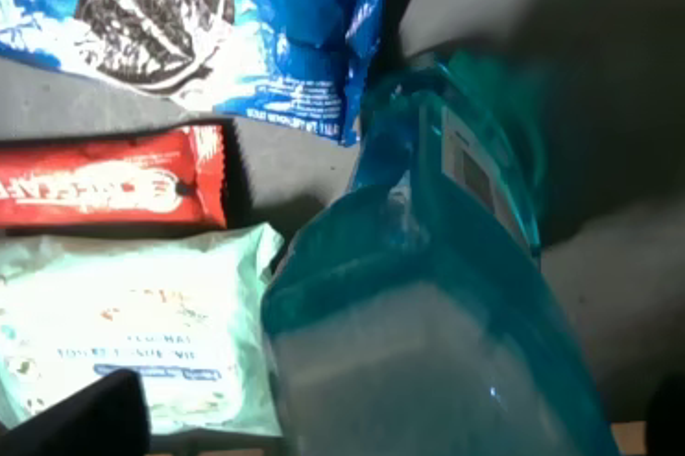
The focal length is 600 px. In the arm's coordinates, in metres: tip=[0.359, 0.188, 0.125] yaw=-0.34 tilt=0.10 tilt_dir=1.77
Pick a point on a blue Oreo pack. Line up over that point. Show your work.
Blue Oreo pack: pixel (211, 10)
Going straight down, the gripper lands at: (409, 182)
Offset right in the picture ~ -0.052 m
Offset up in the picture ~ 0.053 m
Picture right, in the arm's axes = (cos(yaw), sin(yaw)) = (cos(-0.34), sin(-0.34)) = (0.943, -0.333)
Picture up, in the arm's axes = (-sin(yaw), cos(yaw)) = (0.333, 0.943)
Move = offset right * picture right + offset up * picture up = -0.052 * (0.943, -0.333) + 0.053 * (0.333, 0.943) = (-0.031, 0.067) m
Goal = tip + move = (0.359, 0.188) + (-0.031, 0.067) = (0.328, 0.255) m
Distance to move = sqrt((-0.031)**2 + 0.067**2) = 0.074 m
Lined up to begin with (within 0.02 m)? 0.074 >= 0.02, so no
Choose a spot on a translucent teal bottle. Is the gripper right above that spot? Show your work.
Translucent teal bottle: pixel (445, 423)
Going straight down, the gripper lands at: (409, 182)
Offset right in the picture ~ 0.008 m
Offset up in the picture ~ 0.020 m, after correcting for the viewing angle (in raw pixels, the point is below the landing spot)
Picture right, in the arm's axes = (cos(yaw), sin(yaw)) = (cos(-0.34), sin(-0.34)) = (0.943, -0.333)
Picture up, in the arm's axes = (-sin(yaw), cos(yaw)) = (0.333, 0.943)
Move = offset right * picture right + offset up * picture up = 0.008 * (0.943, -0.333) + 0.020 * (0.333, 0.943) = (0.014, 0.016) m
Goal = tip + move = (0.359, 0.188) + (0.014, 0.016) = (0.373, 0.204) m
Distance to move = sqrt(0.014**2 + 0.016**2) = 0.021 m
Lined up (within 0.02 m)? 0.021 >= 0.02, so no
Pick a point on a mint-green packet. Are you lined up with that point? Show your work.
Mint-green packet: pixel (80, 309)
Going straight down, the gripper lands at: (409, 182)
Offset right in the picture ~ -0.106 m
Offset up in the picture ~ -0.042 m
Picture right, in the arm's axes = (cos(yaw), sin(yaw)) = (cos(-0.34), sin(-0.34)) = (0.943, -0.333)
Picture up, in the arm's axes = (-sin(yaw), cos(yaw)) = (0.333, 0.943)
Move = offset right * picture right + offset up * picture up = -0.106 * (0.943, -0.333) + (-0.042) * (0.333, 0.943) = (-0.114, -0.004) m
Goal = tip + move = (0.359, 0.188) + (-0.114, -0.004) = (0.245, 0.184) m
Distance to move = sqrt((-0.114)**2 + (-0.004)**2) = 0.114 m
Lined up (within 0.02 m)? 0.114 >= 0.02, so no
